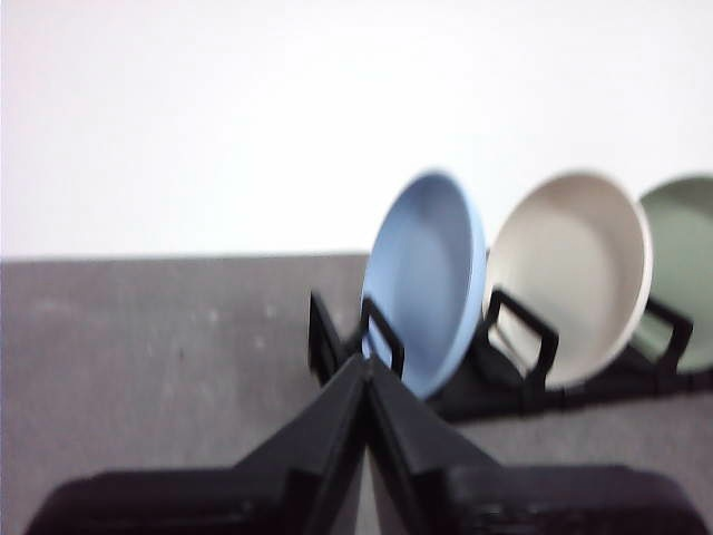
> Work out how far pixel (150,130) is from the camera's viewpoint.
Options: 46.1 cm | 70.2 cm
70.2 cm
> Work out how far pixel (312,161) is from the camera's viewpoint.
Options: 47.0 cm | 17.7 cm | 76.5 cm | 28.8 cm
76.5 cm
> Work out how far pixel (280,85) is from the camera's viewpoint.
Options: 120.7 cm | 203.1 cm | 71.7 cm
71.7 cm
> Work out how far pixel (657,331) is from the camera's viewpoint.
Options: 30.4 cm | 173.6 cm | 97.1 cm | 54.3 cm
54.3 cm
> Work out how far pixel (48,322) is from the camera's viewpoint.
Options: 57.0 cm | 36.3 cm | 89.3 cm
57.0 cm
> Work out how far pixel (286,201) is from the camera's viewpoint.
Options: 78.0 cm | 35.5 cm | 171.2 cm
78.0 cm
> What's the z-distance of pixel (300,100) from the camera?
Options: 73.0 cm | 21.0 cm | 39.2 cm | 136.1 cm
73.0 cm
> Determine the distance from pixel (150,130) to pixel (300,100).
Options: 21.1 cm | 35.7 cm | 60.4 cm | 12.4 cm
21.1 cm
